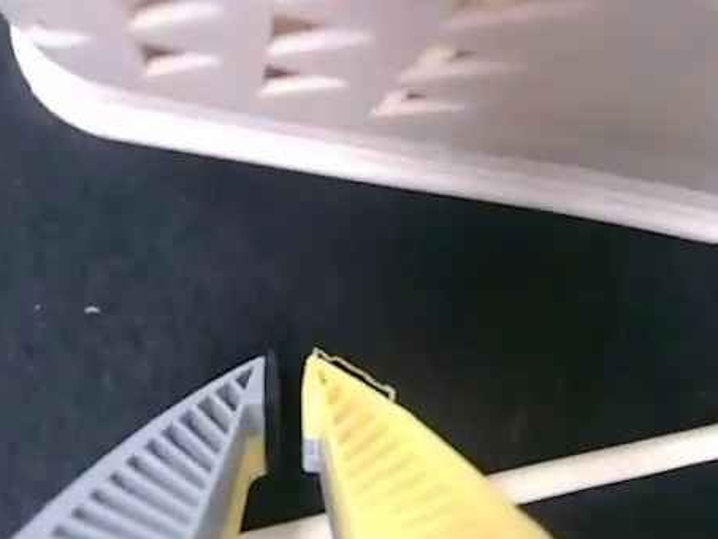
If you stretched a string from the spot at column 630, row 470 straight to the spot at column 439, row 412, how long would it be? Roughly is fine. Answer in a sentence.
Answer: The straight-line distance between the spot at column 630, row 470 and the spot at column 439, row 412 is 0.04 m.
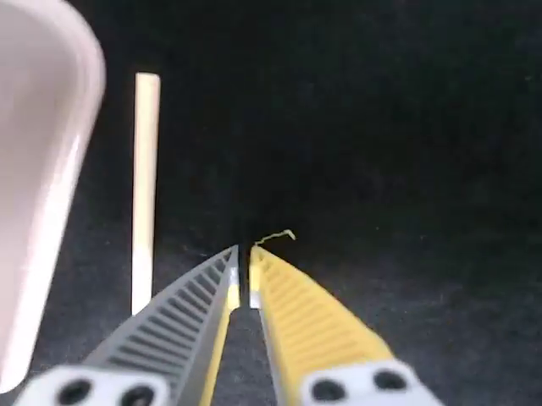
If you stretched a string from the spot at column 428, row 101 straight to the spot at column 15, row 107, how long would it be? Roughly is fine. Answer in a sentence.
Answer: The straight-line distance between the spot at column 428, row 101 and the spot at column 15, row 107 is 0.12 m.
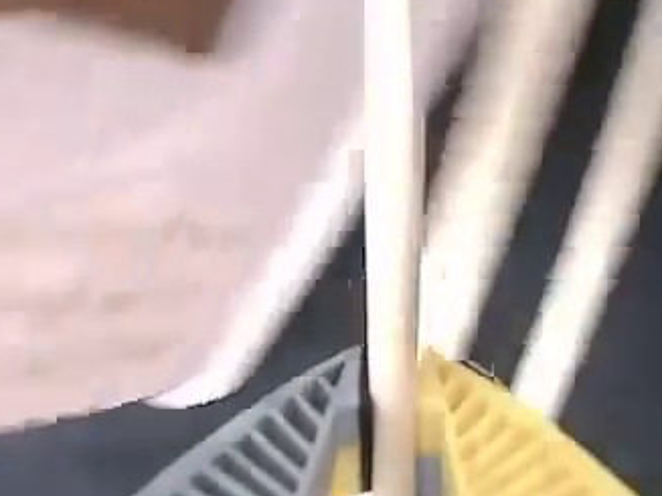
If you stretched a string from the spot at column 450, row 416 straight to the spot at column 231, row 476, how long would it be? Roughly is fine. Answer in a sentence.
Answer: The straight-line distance between the spot at column 450, row 416 and the spot at column 231, row 476 is 0.03 m.
